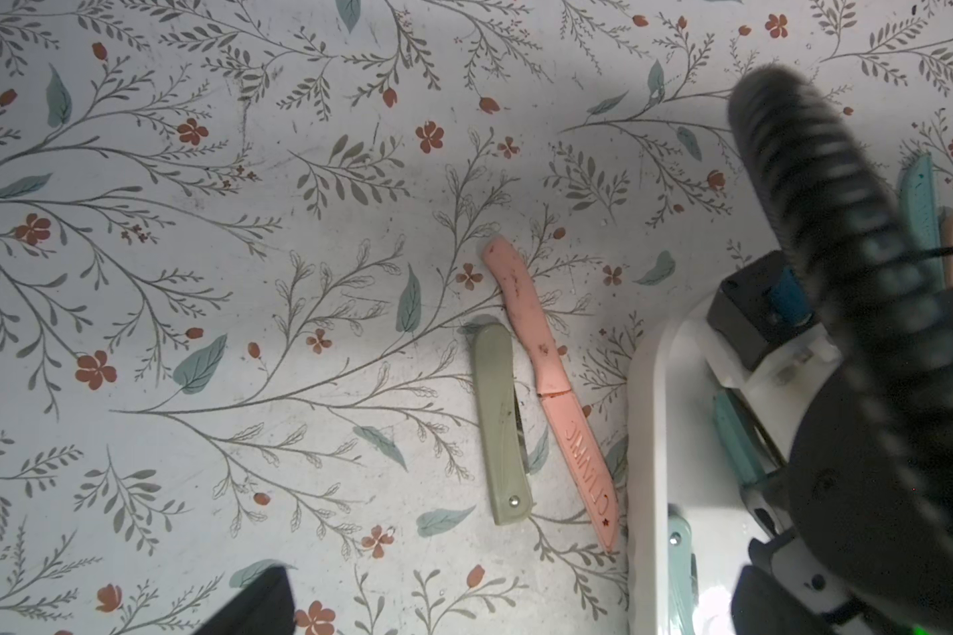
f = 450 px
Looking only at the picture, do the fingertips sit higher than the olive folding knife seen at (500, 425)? no
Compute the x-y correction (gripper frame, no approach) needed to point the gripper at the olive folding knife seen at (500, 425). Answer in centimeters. left: 0.5 centimeters / down: 6.2 centimeters
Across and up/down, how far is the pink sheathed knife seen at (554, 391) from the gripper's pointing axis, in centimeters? right: 2.5 centimeters / down: 5.2 centimeters
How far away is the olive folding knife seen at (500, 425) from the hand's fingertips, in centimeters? approx. 14.5 centimeters
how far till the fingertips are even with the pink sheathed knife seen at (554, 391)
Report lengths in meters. approx. 0.146 meters
